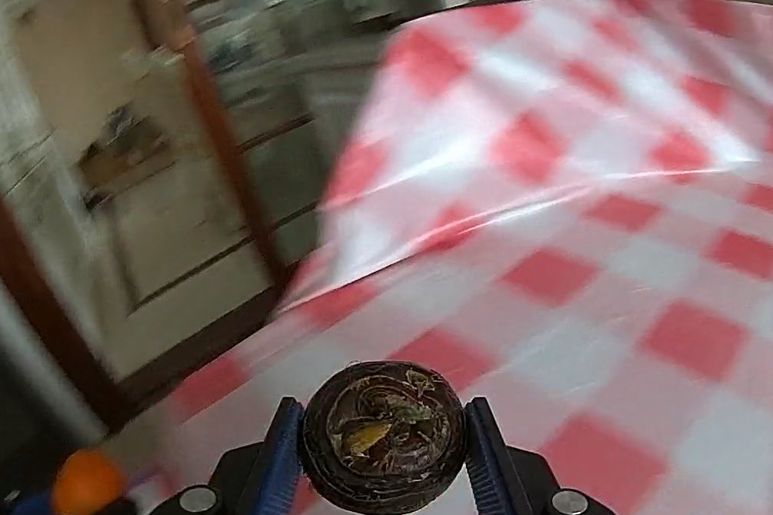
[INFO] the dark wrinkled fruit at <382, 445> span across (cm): 3.8
